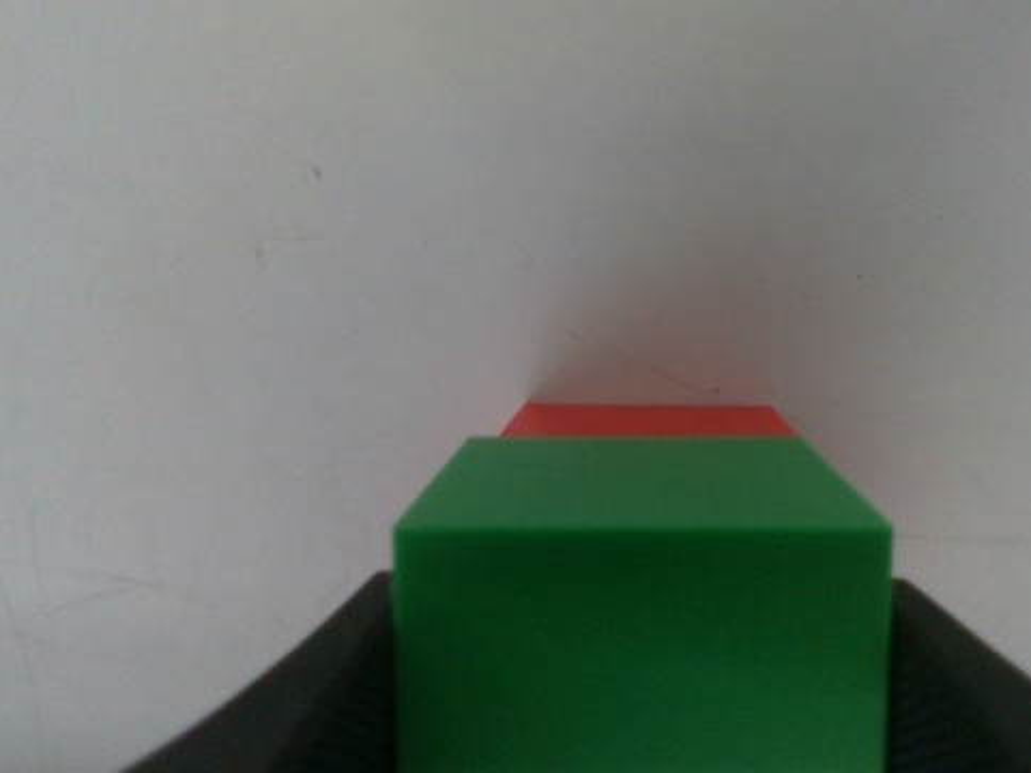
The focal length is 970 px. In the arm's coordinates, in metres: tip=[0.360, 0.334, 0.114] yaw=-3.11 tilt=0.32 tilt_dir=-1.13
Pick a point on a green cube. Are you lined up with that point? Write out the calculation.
Green cube: pixel (641, 582)
Where the gripper would land: (636, 643)
Offset right in the picture ~ 0.001 m
Offset up in the picture ~ 0.010 m
Picture right, in the arm's axes = (cos(yaw), sin(yaw)) = (cos(-3.11), sin(-3.11)) = (-1.000, -0.032)
Picture up, in the arm's axes = (-sin(yaw), cos(yaw)) = (0.032, -1.000)
Move = offset right * picture right + offset up * picture up = 0.001 * (-1.000, -0.032) + 0.010 * (0.032, -1.000) = (-0.001, -0.010) m
Target = tip + move = (0.360, 0.334) + (-0.001, -0.010) = (0.359, 0.324) m
Length of the move = sqrt((-0.001)**2 + (-0.010)**2) = 0.010 m
Lined up (within 0.02 m)? 0.010 < 0.02, so yes
